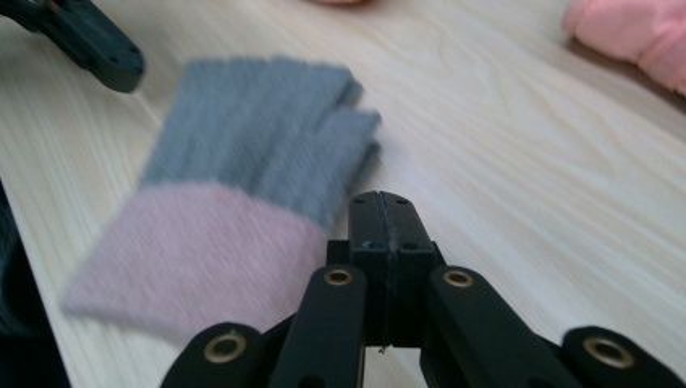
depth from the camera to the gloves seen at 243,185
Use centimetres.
About 16.4 cm.

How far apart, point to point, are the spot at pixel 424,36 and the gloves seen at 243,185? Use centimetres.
Somewhere around 14.7 cm.

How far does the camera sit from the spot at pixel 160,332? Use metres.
The spot at pixel 160,332 sits about 0.147 m away.

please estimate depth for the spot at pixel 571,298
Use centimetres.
The spot at pixel 571,298 sits about 13.9 cm away.

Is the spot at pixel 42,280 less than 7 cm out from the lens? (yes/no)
No

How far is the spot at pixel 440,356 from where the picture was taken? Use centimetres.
6.6 cm or so.

